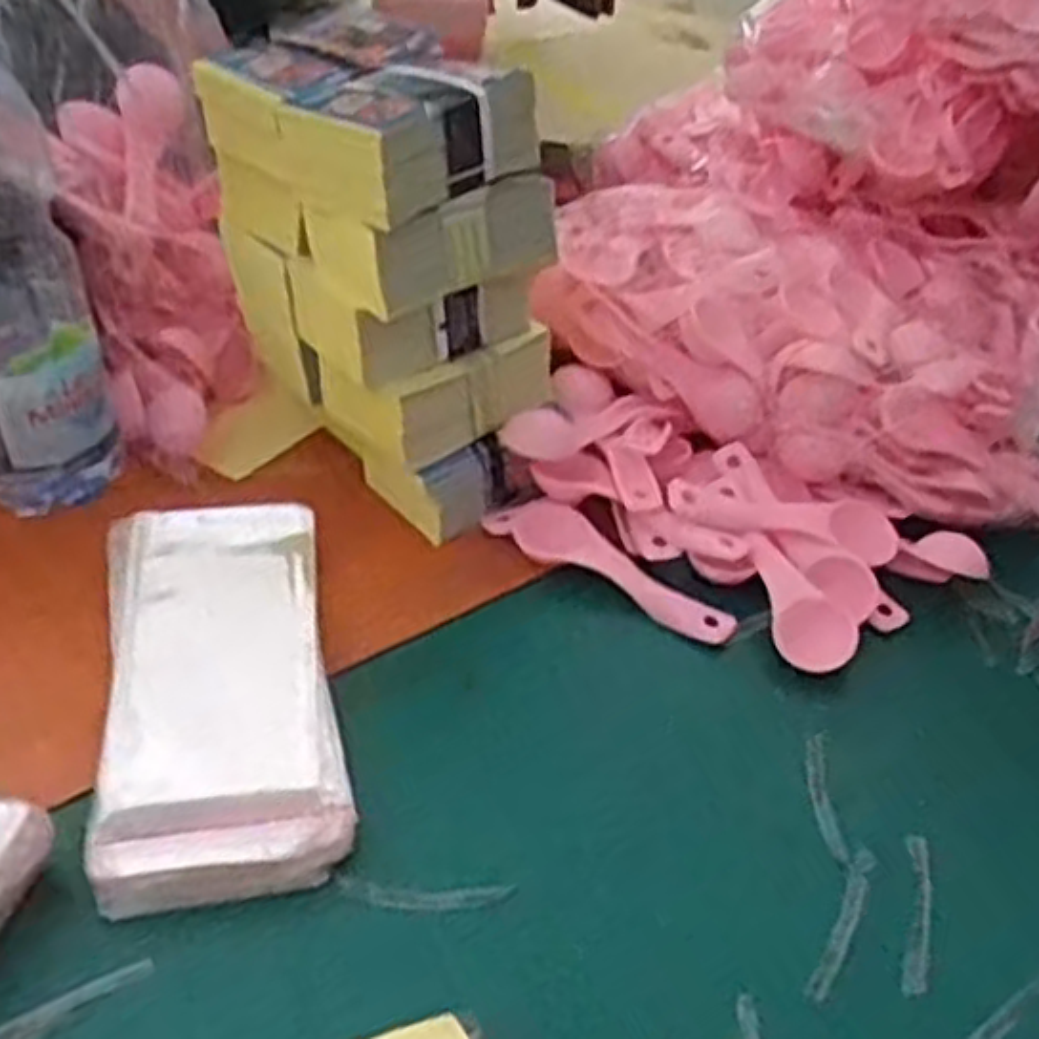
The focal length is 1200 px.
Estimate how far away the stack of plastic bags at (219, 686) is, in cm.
48.5
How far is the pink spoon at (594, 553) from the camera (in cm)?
55.8
